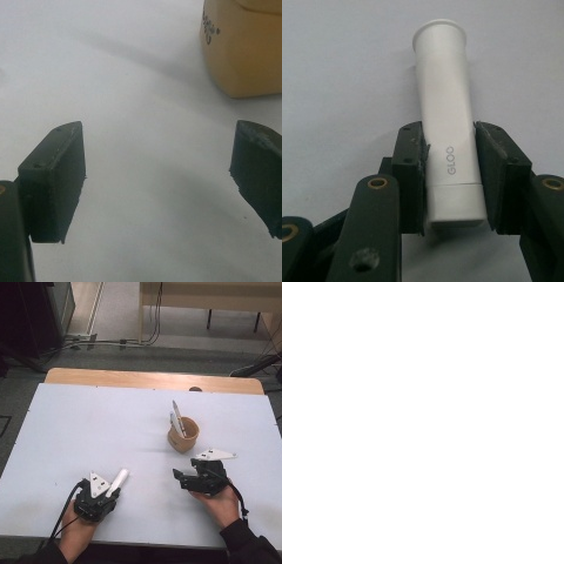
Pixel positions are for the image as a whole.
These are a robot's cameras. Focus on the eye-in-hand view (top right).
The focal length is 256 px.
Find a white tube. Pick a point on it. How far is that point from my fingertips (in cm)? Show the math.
Where the fingertips would meet: pixel (445, 145), depth: about 11.2 cm
White tube: pixel (447, 124), depth: about 9.1 cm
Forward = object depth - fingertip depth = 9.1 - 11.2 = -2.1 cm
Right of the fingertips: about -0.1 cm
Down from the fingertips: about -0.8 cm
Distance = sqrt(forward^2 + right^2 + down^2) = sqrt((-2.1)^2 + (-0.1)^2 + (-0.8)^2) = 2.2 cm
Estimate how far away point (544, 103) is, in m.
0.13
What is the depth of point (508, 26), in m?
0.15
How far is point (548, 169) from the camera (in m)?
0.11
